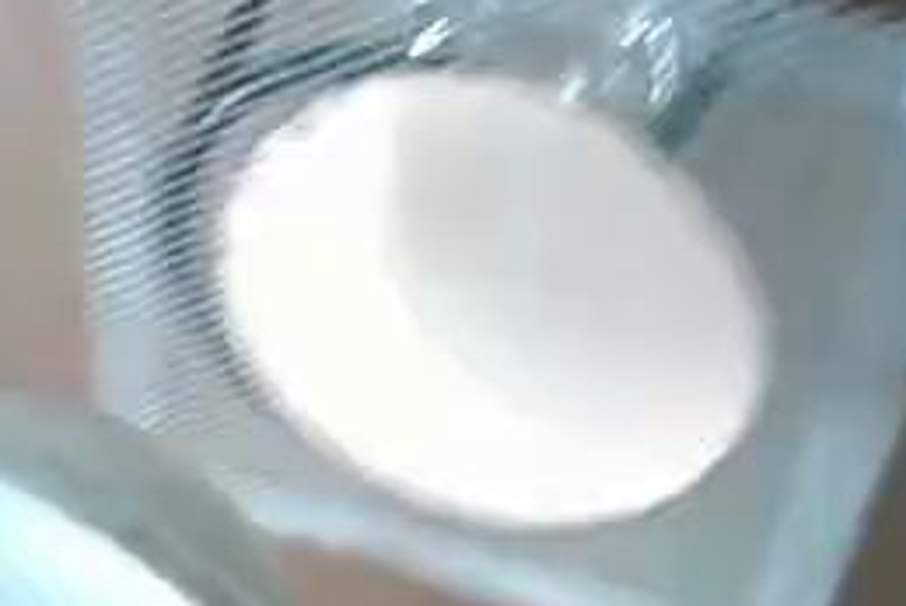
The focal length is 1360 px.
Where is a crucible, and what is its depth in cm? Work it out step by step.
Position in the image: (487, 292)
Endpoints: (303, 112), (681, 491)
Size in pixels = sqrt((681 - 303)^2 + (491 - 112)^2) = 535 px
Physical size: about 8.2 cm
Depth = focal length * physical size / size in pixels = 1360 * 8.2 / 535 = 20.8 cm
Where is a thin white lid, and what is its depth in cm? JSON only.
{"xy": [33, 565], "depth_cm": 16.7}
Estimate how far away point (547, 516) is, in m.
0.223
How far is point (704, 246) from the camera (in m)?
0.181
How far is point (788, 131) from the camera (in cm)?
16.8
